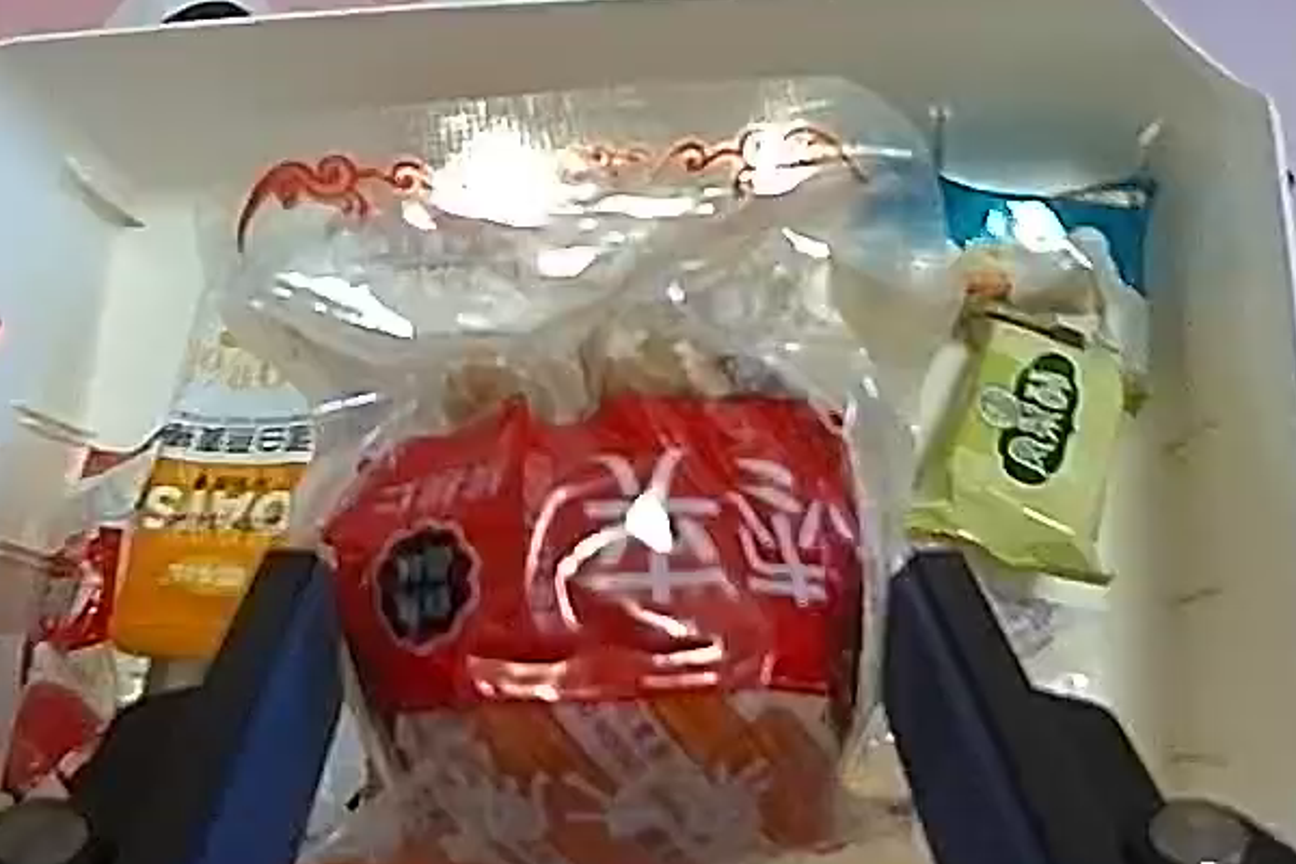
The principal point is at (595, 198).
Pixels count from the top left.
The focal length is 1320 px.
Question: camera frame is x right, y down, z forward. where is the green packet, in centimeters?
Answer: (9.2, 4.6, 28.2)

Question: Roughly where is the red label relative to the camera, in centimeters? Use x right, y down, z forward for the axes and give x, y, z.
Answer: (0.0, 2.5, 10.6)

